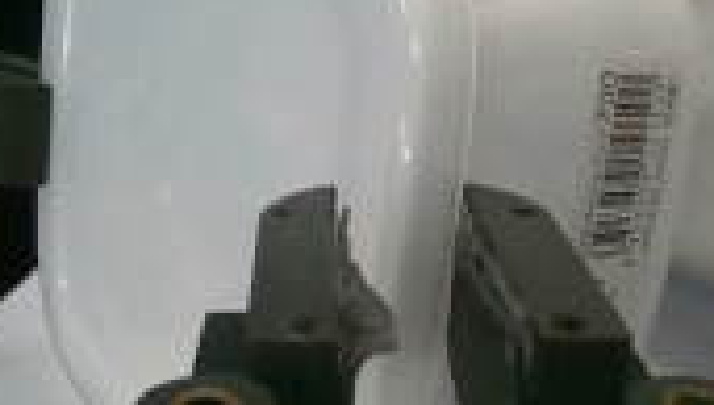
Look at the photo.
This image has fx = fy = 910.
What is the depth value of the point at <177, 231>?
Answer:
17.4 cm or so.
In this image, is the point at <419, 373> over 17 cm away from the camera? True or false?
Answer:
false
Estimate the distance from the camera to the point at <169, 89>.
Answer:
17.4 cm, roughly.
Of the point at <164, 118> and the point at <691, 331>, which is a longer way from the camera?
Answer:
The point at <691, 331>.
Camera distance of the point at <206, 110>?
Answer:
Estimated at 16.5 cm.
